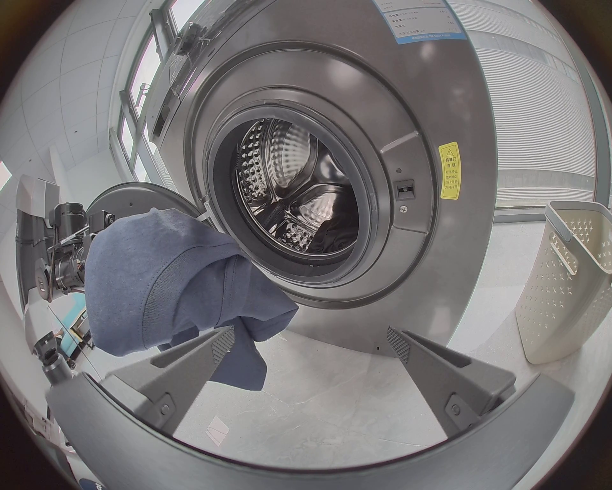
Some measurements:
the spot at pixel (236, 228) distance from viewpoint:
0.365 m
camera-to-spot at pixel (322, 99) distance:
0.137 m
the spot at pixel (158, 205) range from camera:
0.278 m
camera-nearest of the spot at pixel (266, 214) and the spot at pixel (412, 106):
The spot at pixel (412, 106)
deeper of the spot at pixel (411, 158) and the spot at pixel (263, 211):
The spot at pixel (263, 211)
